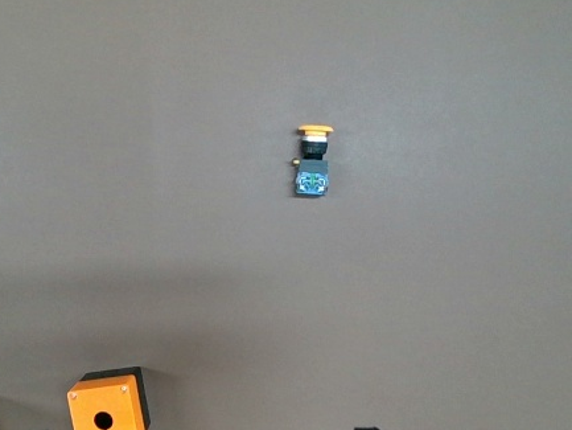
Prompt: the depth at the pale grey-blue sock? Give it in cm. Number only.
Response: No pale grey-blue sock in view

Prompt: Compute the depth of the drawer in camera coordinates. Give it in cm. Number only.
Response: Drawer not visible

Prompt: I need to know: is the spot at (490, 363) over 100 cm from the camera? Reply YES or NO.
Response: NO

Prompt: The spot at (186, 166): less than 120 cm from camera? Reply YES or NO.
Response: YES

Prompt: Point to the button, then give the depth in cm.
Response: (312, 162), 58.2 cm

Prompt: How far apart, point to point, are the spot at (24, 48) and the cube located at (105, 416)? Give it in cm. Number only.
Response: 43.5

